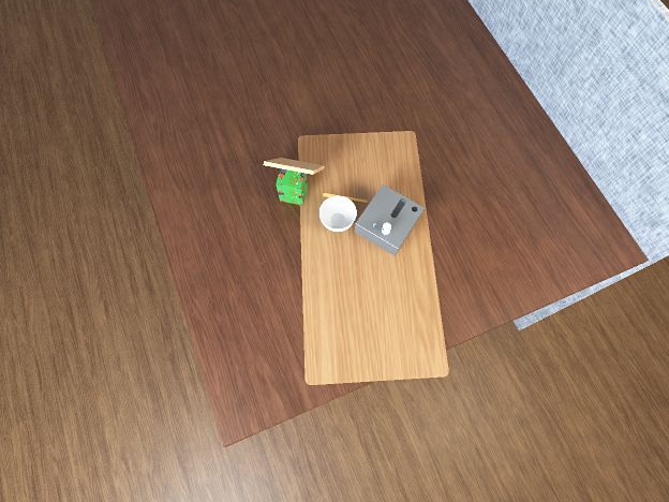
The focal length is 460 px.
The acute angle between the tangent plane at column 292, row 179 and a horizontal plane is 0°.
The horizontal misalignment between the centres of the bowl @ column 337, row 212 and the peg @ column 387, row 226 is 126 millimetres.
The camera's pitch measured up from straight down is 21°.
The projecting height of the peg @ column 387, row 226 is 26 millimetres.
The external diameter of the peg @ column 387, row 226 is 20 millimetres.
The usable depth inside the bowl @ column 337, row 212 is 43 millimetres.
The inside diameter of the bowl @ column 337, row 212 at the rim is 88 millimetres.
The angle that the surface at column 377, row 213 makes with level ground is 0°.
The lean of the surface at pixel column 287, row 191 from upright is 1°.
